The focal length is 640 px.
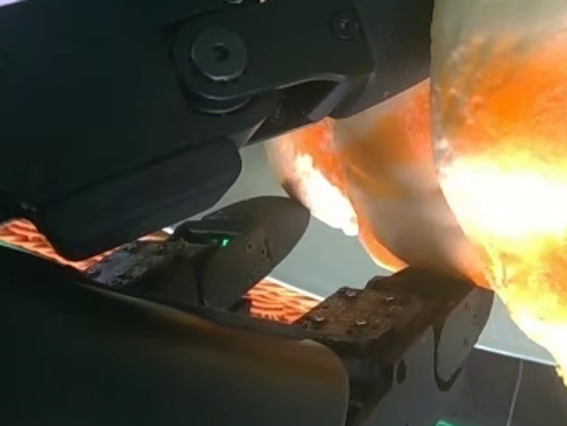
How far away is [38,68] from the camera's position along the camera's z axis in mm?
70

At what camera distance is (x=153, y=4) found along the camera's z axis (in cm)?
7.3

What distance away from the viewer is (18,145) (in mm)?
69

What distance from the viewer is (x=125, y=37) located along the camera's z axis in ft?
0.237

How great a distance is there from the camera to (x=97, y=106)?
71 millimetres

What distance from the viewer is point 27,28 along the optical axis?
70 mm
